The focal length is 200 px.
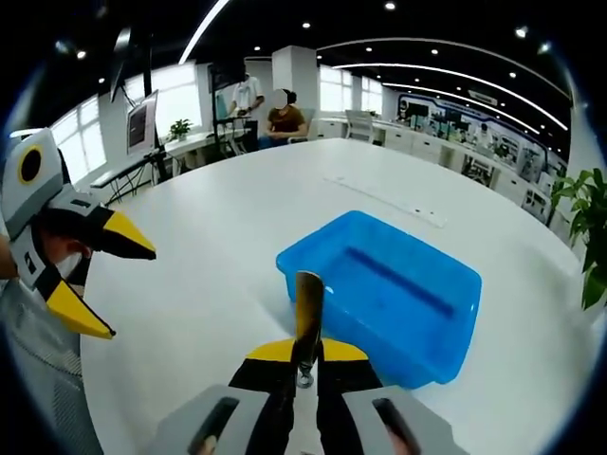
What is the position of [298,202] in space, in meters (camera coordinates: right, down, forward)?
(-0.015, -0.073, 0.365)

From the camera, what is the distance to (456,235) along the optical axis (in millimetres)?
281

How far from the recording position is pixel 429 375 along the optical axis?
0.093m

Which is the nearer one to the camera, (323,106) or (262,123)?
(262,123)

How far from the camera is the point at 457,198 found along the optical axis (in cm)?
40.9

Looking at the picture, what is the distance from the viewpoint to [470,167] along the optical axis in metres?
2.662

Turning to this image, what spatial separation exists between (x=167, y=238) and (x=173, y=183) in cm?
35.2

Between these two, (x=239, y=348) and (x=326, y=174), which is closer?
(x=239, y=348)

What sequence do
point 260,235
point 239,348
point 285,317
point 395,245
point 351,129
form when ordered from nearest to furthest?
point 239,348, point 285,317, point 395,245, point 260,235, point 351,129

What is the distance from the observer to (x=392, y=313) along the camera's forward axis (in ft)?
0.581

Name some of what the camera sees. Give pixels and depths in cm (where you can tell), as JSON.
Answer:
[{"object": "blue container", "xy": [379, 285], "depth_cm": 20.6}, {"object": "tweezers", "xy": [305, 314]}]

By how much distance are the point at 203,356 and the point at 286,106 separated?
2010mm

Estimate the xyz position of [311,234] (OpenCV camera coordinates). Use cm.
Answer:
(0.5, -0.7, 19.3)

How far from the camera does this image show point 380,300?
191 millimetres

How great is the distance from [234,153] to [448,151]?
8.462ft

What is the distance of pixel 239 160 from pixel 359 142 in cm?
60.3

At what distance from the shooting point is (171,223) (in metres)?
0.323

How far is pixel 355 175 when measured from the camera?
48.1cm
